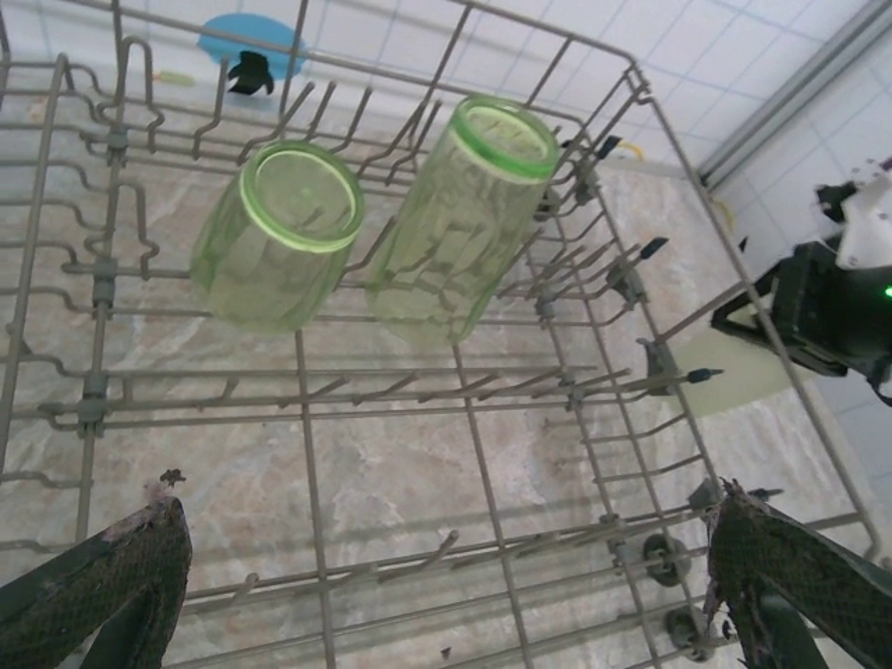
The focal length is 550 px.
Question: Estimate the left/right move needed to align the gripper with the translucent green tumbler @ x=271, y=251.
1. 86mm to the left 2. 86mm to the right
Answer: 1

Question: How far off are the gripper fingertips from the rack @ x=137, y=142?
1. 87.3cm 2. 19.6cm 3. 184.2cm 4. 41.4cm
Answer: 4

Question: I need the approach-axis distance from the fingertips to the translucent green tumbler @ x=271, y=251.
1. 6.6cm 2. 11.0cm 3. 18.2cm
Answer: 3

